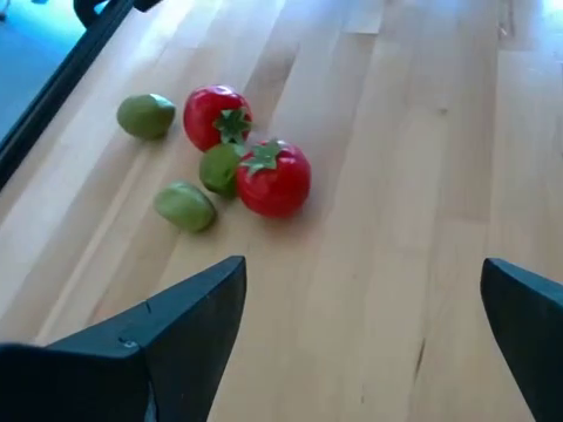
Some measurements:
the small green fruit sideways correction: left by 10.8 centimetres
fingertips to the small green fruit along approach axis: 24.9 centimetres
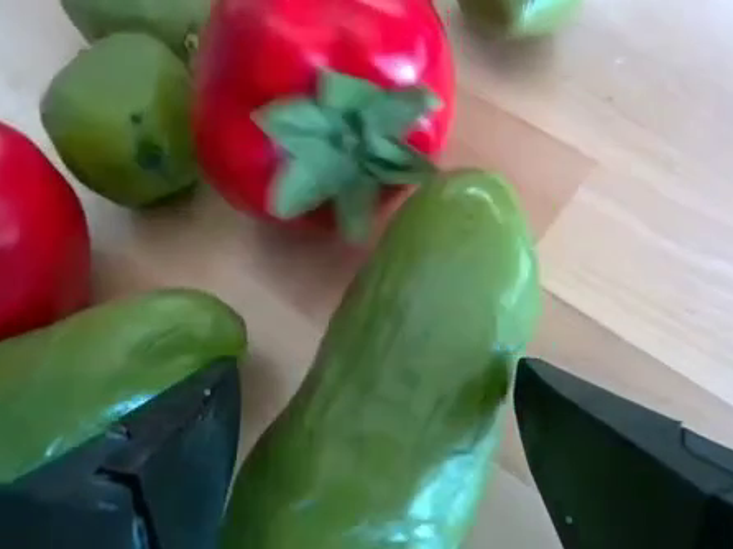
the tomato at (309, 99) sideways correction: left by 1.8 centimetres
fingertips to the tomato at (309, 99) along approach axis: 3.5 centimetres
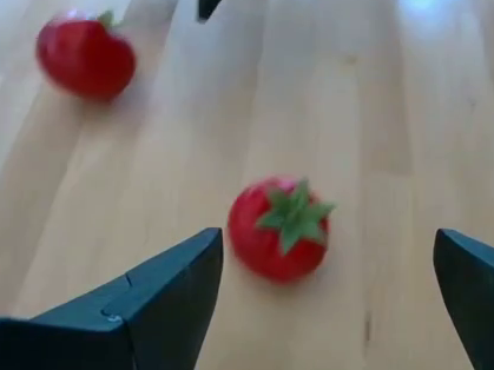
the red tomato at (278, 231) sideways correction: left by 2.2 centimetres
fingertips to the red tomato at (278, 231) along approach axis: 11.6 centimetres
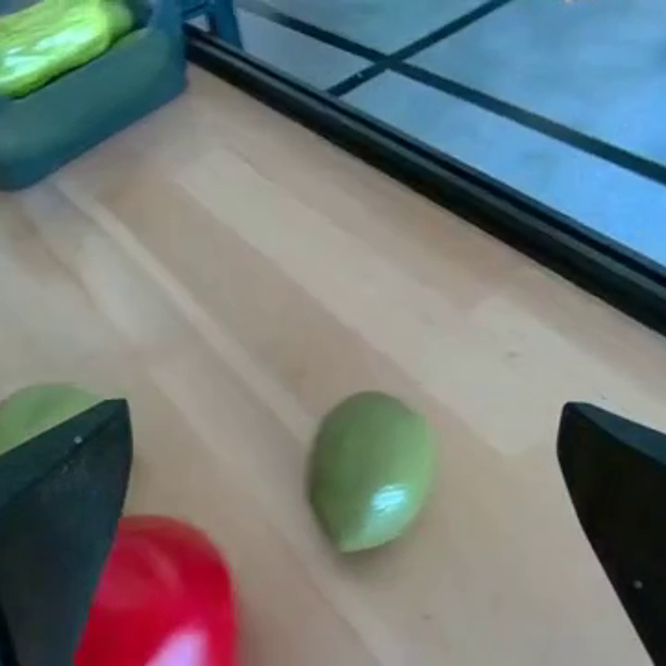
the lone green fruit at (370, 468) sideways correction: right by 1.6 centimetres
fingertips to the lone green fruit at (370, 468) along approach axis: 9.1 centimetres
